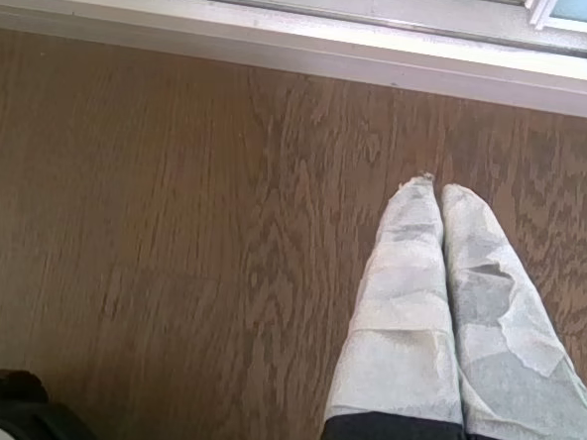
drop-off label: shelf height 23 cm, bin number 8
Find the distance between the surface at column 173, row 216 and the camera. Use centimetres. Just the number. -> 64.7
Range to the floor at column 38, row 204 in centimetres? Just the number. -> 66.6
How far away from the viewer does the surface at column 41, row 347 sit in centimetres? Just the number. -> 64.5
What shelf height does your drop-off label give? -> The label gives a shelf height of 23 cm.
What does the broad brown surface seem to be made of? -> It seems to be made of wood, or something with a wood-grain finish.
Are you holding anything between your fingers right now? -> No, I don't see anything held between my fingers.
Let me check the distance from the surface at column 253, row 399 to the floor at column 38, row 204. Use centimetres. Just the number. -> 28.6
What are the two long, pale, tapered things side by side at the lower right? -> They look like your gripper's two fingers, wrapped in whitish material.
